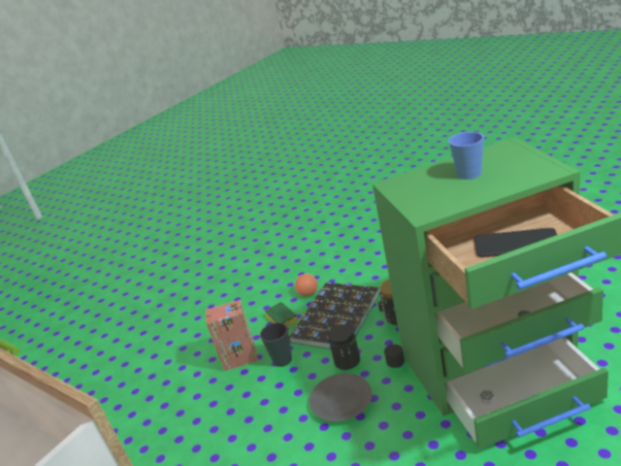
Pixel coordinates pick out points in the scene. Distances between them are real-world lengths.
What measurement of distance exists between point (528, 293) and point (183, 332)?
3.193ft

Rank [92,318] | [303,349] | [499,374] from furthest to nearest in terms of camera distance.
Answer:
[92,318]
[303,349]
[499,374]

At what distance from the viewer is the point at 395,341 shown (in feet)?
4.950

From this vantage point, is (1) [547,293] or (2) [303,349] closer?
(1) [547,293]

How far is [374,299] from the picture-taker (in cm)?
165.9

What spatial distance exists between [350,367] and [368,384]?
83 millimetres

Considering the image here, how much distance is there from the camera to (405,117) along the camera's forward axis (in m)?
2.832

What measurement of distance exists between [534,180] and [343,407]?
65.1 cm

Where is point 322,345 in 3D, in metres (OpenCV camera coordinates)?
(0.032, 0.291, 1.543)

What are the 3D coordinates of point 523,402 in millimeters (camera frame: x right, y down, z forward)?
(412, 327, 1148)

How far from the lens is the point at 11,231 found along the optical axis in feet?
8.755

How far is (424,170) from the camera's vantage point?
1.227 metres

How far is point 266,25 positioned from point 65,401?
424.4cm

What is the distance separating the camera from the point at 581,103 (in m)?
2.535

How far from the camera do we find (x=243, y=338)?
1512mm

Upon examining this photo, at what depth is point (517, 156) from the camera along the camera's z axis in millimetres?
1190

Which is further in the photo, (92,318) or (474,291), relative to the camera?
(92,318)
